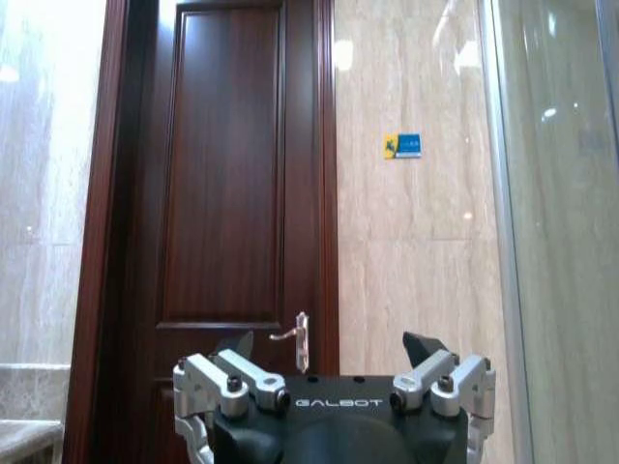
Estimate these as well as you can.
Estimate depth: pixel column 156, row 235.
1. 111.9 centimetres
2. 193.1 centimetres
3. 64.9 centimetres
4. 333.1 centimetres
1.
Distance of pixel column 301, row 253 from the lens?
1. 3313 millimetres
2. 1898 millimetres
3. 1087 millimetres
3.
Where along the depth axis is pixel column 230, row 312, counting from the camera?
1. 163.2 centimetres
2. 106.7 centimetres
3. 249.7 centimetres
2.
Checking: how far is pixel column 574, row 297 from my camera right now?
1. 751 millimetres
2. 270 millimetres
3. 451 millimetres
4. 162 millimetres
1.
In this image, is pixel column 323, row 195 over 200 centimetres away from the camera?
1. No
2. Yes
1.
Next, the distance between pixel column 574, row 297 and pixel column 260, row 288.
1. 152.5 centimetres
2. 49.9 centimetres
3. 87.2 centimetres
3.
